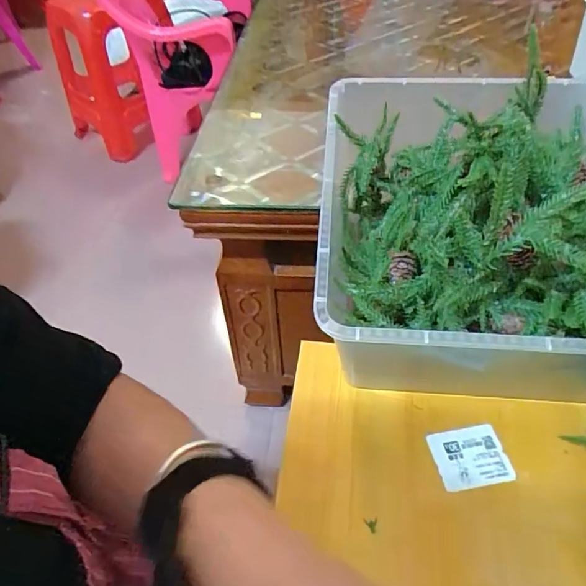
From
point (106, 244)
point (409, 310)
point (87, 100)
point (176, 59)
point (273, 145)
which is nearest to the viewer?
point (409, 310)

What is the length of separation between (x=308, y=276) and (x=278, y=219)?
0.13 metres

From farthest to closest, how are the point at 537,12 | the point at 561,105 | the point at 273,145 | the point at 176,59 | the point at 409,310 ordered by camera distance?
1. the point at 176,59
2. the point at 537,12
3. the point at 273,145
4. the point at 561,105
5. the point at 409,310

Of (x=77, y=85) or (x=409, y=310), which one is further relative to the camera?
(x=77, y=85)

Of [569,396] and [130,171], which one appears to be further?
[130,171]

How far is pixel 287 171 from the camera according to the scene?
650 mm

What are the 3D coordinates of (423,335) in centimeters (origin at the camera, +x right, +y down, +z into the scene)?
(8.4, 2.7, 30.1)

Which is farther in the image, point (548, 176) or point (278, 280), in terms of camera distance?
point (278, 280)

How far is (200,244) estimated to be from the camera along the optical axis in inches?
71.78

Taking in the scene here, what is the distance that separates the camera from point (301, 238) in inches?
24.57

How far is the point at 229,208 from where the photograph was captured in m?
0.59

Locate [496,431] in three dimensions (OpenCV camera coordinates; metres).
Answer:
(0.174, 0.119, 0.401)

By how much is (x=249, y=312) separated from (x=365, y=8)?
1003mm

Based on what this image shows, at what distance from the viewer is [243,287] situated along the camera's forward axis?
71.9cm

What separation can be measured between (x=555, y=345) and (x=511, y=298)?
74 millimetres

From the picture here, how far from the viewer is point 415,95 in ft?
1.51

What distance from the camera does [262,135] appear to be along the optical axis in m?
0.73

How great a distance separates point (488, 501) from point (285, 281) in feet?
1.35

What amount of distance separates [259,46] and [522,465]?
905 mm

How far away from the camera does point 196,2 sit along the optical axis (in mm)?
1696

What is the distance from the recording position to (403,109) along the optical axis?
47.0 cm

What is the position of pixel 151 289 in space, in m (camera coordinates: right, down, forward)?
(-0.602, -0.015, 1.999)

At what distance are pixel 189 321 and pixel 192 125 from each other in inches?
32.07
